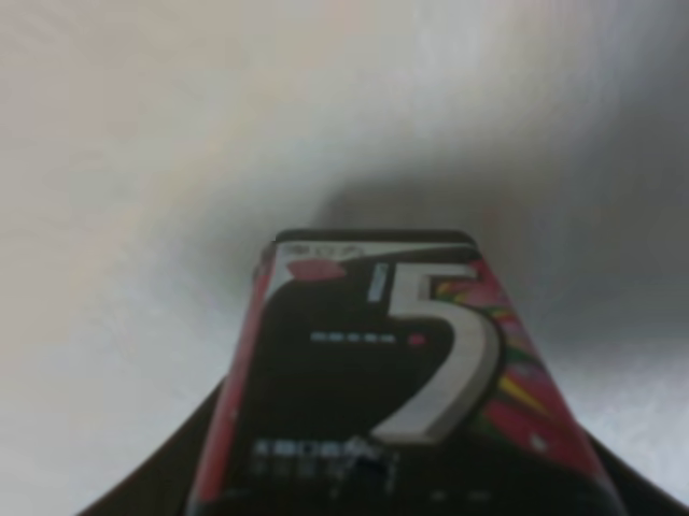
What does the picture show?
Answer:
A blurry close-up of a mostly black pack with a big silver 5 and red, colourful artwork, in front of a pale surface.
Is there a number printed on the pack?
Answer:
Yes, a large one.
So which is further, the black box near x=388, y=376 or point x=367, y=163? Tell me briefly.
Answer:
point x=367, y=163
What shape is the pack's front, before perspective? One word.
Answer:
Rectangular
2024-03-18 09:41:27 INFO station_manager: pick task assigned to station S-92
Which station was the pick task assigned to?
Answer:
The pick task was assigned to station S-92.
